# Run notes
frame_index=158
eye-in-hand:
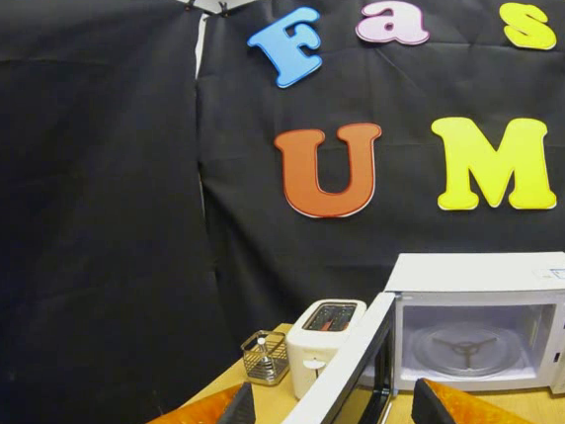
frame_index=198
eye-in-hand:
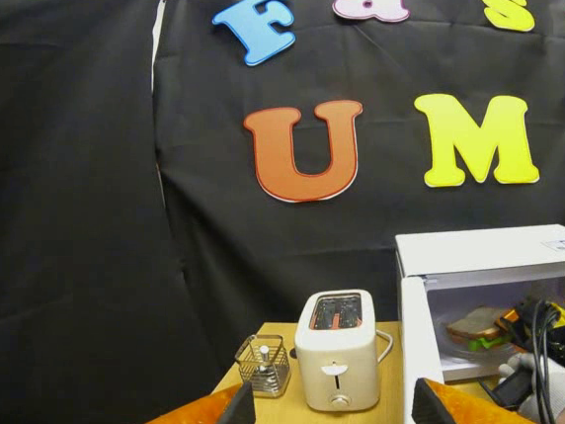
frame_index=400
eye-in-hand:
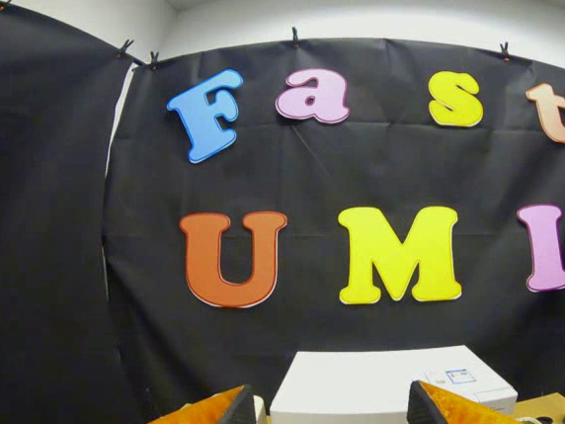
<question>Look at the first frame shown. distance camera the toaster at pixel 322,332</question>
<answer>47.7 centimetres</answer>
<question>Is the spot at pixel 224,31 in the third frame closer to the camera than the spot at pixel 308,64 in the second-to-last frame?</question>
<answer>no</answer>
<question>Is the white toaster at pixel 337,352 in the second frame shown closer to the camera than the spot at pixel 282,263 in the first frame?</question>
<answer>yes</answer>
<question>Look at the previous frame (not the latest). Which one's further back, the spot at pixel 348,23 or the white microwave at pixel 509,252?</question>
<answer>the spot at pixel 348,23</answer>
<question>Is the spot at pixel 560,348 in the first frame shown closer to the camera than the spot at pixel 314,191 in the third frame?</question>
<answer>yes</answer>
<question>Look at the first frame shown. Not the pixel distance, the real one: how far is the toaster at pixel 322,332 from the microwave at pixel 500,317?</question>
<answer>39.4 centimetres</answer>
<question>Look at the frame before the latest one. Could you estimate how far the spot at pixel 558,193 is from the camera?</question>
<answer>63.0 centimetres</answer>
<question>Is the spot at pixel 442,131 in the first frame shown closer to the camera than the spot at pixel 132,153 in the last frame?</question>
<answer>yes</answer>
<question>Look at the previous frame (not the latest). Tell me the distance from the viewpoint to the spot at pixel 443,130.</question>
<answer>73.5 centimetres</answer>
